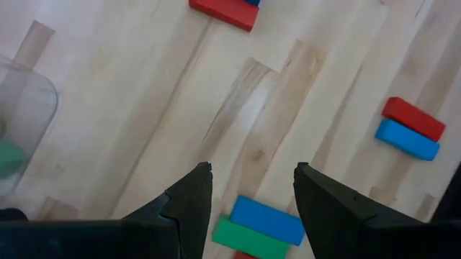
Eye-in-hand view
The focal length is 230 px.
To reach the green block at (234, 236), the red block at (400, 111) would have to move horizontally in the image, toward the left.
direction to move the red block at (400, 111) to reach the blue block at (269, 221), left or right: left
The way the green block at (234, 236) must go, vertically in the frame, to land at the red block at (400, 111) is up.
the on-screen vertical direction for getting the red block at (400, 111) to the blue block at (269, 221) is down
